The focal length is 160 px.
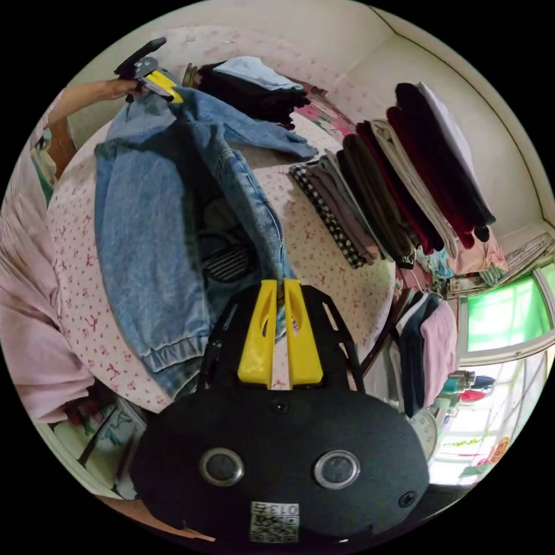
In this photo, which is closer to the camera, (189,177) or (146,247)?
(146,247)

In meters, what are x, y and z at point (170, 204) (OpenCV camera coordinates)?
(-0.234, -0.169, 0.284)

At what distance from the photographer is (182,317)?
0.869ft

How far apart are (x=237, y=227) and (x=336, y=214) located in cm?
33.4

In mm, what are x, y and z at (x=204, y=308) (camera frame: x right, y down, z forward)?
(-142, 49, 292)

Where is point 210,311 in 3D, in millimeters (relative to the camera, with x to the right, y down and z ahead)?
(-140, 59, 316)

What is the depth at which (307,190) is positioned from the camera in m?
0.516

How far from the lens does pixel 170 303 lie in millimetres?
262

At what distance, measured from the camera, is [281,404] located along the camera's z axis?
0.153ft

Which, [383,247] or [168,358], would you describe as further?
[383,247]

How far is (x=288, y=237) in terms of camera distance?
1.495ft

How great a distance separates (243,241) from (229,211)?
0.087m

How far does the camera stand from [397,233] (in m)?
0.390

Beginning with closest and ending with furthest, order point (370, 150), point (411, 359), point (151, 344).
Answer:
point (151, 344), point (370, 150), point (411, 359)

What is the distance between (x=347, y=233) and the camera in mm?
506

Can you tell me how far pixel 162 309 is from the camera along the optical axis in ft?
0.830

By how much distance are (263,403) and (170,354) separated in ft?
0.920

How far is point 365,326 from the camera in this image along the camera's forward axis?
526 mm

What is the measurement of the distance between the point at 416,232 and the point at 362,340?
1.289ft

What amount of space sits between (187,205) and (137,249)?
145 millimetres

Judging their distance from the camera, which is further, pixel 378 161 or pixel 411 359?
pixel 411 359

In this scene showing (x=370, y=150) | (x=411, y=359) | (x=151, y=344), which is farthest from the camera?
(x=411, y=359)

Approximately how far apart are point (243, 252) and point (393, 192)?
1.409 feet
